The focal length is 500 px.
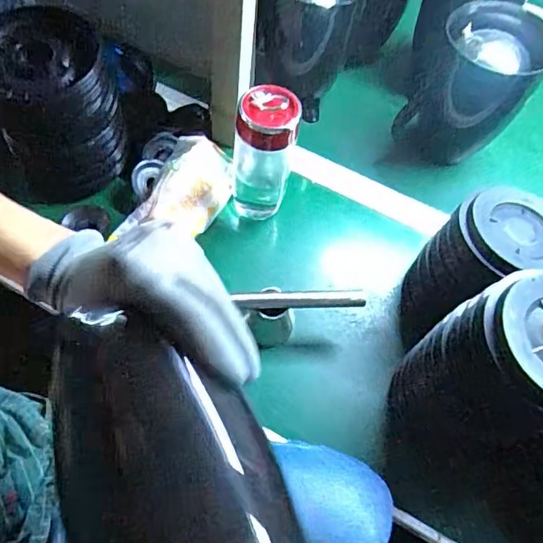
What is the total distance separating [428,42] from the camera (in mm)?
700

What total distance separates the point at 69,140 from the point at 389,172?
470 mm

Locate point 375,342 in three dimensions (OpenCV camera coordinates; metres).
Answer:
(0.121, 0.083, 0.600)

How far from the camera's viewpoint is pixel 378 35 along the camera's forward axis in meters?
0.79

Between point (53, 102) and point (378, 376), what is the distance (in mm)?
482

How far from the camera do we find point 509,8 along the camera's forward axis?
2.160ft

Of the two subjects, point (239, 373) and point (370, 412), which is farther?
point (370, 412)

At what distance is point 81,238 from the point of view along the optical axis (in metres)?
0.33

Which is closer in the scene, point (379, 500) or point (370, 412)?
point (379, 500)

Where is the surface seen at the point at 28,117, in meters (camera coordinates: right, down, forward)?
(-0.288, -0.183, 0.580)

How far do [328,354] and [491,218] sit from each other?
0.23 meters

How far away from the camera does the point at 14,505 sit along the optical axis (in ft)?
1.28

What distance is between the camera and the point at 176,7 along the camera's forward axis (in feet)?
2.15

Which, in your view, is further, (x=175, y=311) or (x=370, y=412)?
(x=370, y=412)

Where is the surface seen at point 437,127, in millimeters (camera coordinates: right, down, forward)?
(232, -202, 715)

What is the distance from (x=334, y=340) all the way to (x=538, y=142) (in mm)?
480

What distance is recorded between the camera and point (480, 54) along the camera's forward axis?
2.117 feet

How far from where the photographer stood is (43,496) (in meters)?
0.40

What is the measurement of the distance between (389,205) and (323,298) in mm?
262

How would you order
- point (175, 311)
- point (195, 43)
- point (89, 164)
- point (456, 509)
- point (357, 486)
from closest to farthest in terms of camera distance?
point (175, 311) < point (357, 486) < point (456, 509) < point (89, 164) < point (195, 43)

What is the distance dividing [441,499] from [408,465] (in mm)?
43

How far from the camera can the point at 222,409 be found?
30.2cm

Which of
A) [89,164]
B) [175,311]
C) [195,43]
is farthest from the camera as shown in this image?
[195,43]
